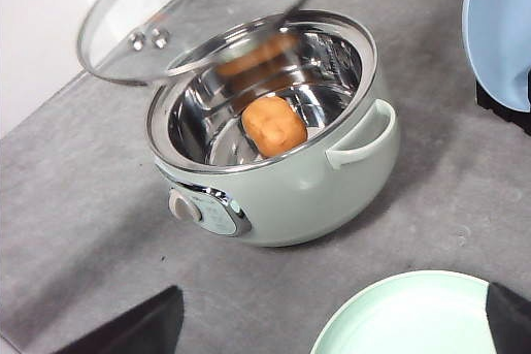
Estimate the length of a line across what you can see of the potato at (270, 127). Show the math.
Real size ≈ 5.3 cm
Endpoints: (253, 140), (293, 111)
Size in pixels = √((293 - 253)² + (140 - 111)²) = 49 px
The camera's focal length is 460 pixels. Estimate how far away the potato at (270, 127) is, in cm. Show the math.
Depth = focal length · real size / size in pixels = 460 · 5.3 / 49 = 49.8 cm
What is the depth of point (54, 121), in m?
0.79
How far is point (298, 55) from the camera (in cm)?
51.6
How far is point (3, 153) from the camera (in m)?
0.77
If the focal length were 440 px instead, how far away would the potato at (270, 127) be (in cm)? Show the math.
Depth = focal length · real size / size in pixels = 440 · 5.3 / 49 = 47.6 cm
